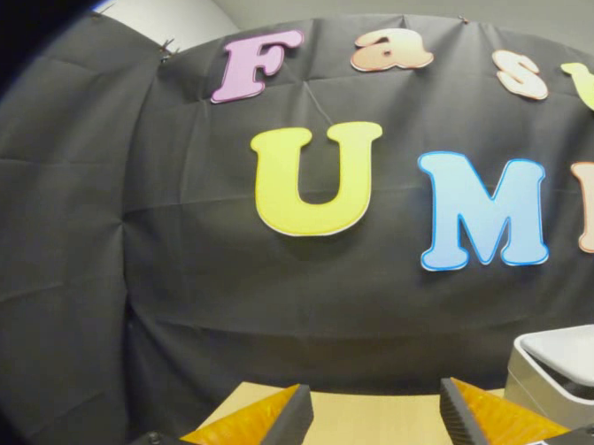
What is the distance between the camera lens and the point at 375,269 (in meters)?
0.73

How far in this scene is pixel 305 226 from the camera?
0.82m

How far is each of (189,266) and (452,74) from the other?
3.815 feet

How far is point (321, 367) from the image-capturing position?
29.99 inches

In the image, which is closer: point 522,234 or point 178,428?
point 522,234

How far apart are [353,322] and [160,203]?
0.89m

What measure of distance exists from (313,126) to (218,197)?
0.41 m

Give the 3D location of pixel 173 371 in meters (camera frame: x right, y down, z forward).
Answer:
(-0.580, 0.673, 0.983)

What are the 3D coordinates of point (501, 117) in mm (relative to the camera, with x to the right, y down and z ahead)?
(596, -407, 661)

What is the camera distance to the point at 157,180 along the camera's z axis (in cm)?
109.0

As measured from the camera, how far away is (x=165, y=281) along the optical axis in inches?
39.01

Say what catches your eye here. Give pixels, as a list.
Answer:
- lid (579, 349)
- white desktop bin (567, 408)

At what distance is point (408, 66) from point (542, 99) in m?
0.48

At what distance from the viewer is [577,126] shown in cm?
53.1

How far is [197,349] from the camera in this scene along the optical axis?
0.93 m

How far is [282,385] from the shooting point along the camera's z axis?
80.4 centimetres

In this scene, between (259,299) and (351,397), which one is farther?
(259,299)
